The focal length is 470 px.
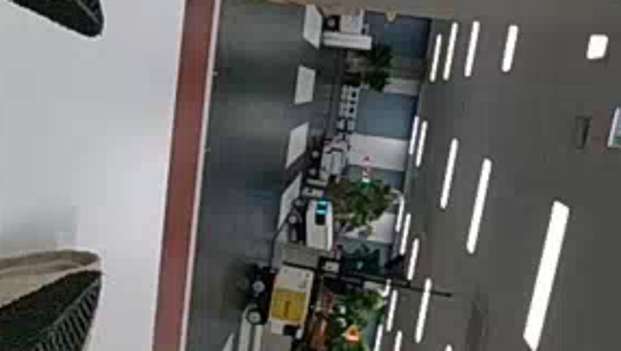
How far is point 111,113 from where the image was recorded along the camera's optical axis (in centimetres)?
37.7

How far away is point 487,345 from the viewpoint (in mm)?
5224

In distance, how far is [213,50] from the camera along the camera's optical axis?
9.790 ft

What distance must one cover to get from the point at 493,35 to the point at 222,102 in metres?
5.108

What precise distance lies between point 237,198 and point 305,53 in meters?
3.228

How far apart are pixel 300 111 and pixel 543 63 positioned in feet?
11.652

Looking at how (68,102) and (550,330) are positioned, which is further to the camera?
(550,330)

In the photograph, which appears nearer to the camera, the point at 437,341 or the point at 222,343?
the point at 222,343

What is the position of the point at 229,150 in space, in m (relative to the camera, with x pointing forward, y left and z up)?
(3.768, 0.659, 0.204)

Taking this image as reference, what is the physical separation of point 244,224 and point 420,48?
9619 mm

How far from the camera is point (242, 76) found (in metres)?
3.783

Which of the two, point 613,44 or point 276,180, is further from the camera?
point 276,180

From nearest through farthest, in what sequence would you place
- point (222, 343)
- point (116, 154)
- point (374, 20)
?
point (116, 154), point (222, 343), point (374, 20)

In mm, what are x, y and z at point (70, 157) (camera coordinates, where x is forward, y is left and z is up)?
(334, 175, 13)

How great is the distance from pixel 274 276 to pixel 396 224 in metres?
7.290

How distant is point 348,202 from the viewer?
9.187 metres

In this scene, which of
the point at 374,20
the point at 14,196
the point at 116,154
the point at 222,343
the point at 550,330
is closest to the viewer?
the point at 14,196

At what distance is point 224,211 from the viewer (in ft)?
12.987

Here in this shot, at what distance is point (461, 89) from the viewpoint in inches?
338.54

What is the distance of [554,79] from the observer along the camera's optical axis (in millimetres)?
4454

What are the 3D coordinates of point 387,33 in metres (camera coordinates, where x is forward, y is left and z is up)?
(12.731, -2.088, 3.884)

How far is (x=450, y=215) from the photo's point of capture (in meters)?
8.088

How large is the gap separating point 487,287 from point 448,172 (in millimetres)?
3237
